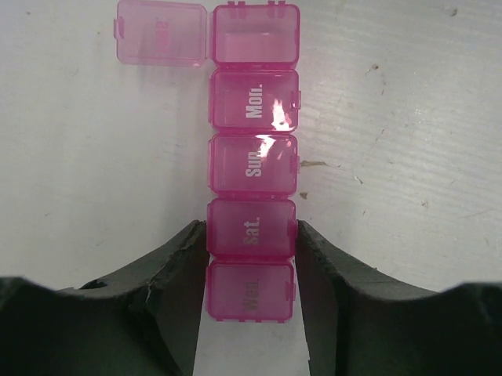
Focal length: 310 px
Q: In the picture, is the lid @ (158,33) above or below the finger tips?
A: Above
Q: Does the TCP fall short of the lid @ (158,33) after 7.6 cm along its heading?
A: No
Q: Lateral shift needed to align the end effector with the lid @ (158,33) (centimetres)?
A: Left: 4.2 cm
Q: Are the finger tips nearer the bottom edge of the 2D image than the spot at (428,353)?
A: No
